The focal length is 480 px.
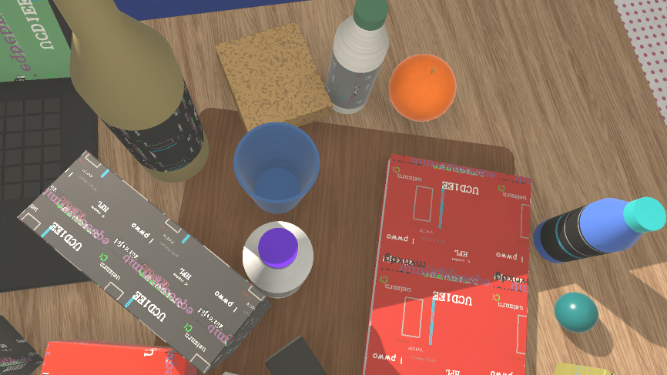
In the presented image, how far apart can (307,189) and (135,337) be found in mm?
235

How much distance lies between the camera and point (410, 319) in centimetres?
49.3

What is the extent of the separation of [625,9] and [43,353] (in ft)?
7.037

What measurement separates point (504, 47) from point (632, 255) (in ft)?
0.982

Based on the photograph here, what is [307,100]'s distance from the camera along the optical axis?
536mm

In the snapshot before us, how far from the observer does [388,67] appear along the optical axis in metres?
0.596

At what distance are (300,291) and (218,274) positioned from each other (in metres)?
0.214

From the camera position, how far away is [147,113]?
14.23 inches

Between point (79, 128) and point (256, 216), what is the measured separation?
21.5 centimetres

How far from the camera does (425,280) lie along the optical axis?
506mm

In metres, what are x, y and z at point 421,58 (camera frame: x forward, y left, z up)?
(0.529, -0.098, 0.144)

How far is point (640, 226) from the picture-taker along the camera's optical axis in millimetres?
412

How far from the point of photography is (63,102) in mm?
525

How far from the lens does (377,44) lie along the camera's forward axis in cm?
44.8

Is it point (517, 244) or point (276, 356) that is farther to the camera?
point (517, 244)

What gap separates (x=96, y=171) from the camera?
1.034 feet

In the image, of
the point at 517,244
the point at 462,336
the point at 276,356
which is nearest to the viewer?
the point at 276,356

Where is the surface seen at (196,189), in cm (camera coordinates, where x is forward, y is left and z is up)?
(52.6, 15.2, -0.2)

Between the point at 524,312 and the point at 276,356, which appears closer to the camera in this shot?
the point at 276,356

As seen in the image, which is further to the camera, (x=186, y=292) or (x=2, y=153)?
(x=2, y=153)

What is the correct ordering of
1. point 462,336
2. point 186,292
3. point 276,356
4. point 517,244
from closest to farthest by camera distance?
point 186,292 → point 276,356 → point 462,336 → point 517,244

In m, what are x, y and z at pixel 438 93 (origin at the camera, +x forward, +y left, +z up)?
(0.519, -0.115, 0.103)

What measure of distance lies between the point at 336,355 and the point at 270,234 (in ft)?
0.663
